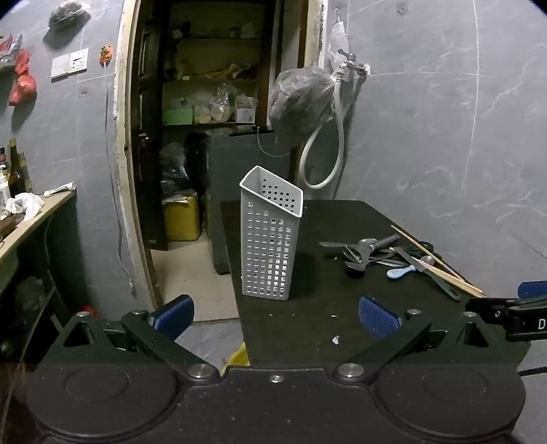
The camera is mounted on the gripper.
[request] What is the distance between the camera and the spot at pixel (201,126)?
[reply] About 189.0cm.
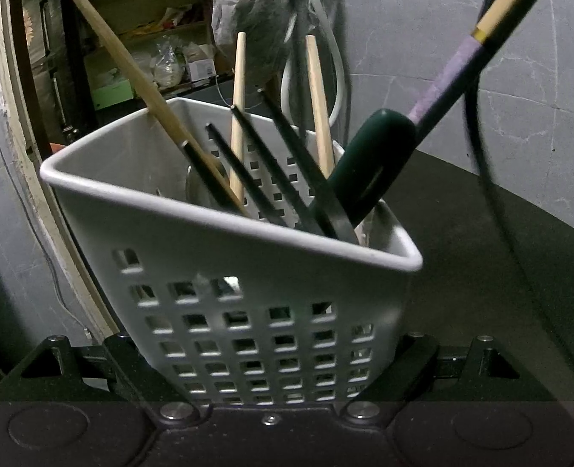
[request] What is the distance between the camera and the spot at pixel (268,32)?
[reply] About 56.7cm.
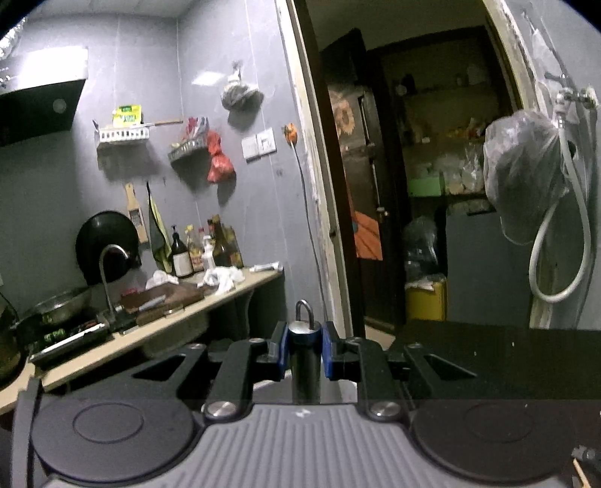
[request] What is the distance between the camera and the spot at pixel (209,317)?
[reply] About 102.3cm.
